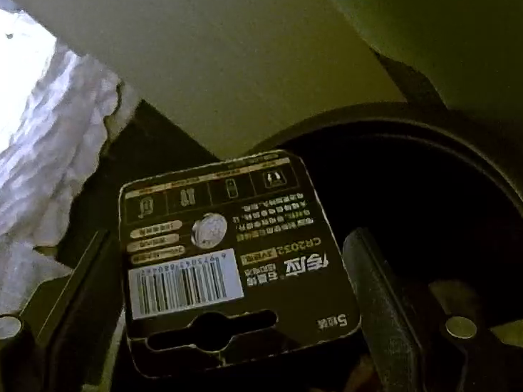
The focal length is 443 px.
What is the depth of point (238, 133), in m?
0.562
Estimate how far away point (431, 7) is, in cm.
14.8
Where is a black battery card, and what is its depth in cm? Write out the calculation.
Position in the image: (224, 264)
Endpoints: (123, 286), (335, 240)
Size in pixels = √((335 − 123)² + (286 − 240)²) = 217 px
Actual size ≈ 5.7 cm
Depth = focal length × actual size ÷ size in pixels = 443 × 5.7 ÷ 217 = 11.6 cm
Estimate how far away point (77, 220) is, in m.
0.716
